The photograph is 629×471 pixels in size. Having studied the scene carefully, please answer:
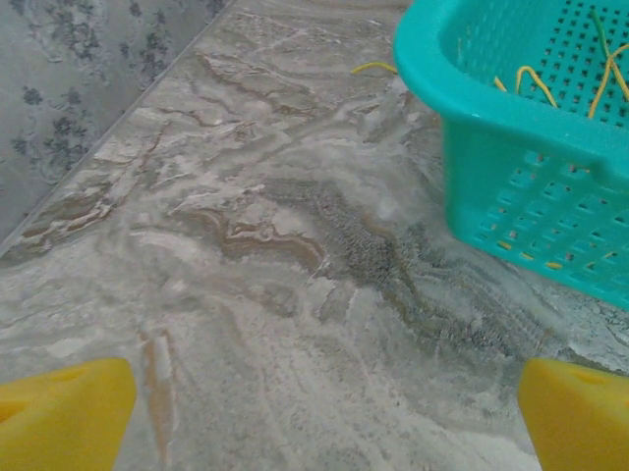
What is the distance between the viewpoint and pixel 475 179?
0.455 feet

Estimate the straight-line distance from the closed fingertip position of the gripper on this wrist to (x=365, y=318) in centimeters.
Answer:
8.5

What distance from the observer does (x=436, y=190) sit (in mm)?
213

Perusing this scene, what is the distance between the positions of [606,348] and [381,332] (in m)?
0.10

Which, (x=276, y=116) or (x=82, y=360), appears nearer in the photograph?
(x=82, y=360)

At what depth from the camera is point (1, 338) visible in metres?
0.17

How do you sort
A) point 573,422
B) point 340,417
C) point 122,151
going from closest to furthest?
1. point 573,422
2. point 340,417
3. point 122,151

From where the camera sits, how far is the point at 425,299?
179 mm

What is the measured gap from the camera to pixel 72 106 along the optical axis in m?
0.28

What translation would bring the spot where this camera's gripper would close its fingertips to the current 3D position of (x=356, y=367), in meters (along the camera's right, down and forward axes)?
(0.014, 0.021, 0.071)

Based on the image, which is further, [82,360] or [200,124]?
[200,124]

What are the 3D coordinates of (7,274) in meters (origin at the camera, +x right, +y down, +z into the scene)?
(-0.157, 0.019, 0.192)

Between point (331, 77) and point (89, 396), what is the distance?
247 mm

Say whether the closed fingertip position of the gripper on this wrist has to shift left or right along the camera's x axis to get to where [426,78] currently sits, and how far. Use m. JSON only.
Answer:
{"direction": "right", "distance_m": 0.027}

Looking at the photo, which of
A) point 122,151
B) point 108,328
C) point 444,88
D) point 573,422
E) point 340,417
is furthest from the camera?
point 122,151

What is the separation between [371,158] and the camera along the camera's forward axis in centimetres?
22.7

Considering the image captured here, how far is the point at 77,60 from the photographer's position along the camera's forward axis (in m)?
0.28

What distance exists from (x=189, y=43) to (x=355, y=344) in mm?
351

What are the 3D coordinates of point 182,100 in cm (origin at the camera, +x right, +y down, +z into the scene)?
(-9.3, -9.2, 26.1)

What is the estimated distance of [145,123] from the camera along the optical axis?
24.9 cm

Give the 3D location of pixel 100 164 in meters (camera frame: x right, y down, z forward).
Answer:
(-0.132, -0.043, 0.231)

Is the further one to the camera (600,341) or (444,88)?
(600,341)

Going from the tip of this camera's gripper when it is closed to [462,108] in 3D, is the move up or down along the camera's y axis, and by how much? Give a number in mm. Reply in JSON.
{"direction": "up", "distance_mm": 67}

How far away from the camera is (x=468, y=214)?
6.48 inches

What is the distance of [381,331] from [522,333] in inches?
2.45

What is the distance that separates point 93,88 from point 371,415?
30.3cm

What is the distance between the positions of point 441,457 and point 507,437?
2.7 centimetres
